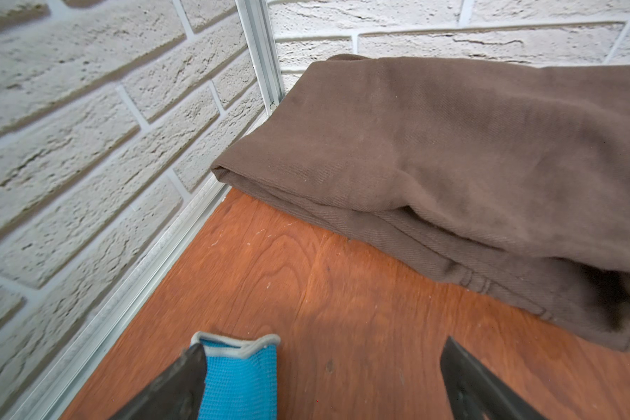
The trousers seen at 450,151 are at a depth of 0.208 m.
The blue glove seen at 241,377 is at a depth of 0.139 m.
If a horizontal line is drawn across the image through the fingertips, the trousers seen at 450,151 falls above it.
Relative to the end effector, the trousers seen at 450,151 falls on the right.
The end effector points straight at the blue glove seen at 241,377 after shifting 0.050 m to the left and 0.055 m down.
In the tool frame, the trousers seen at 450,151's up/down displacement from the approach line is 0.039 m up.
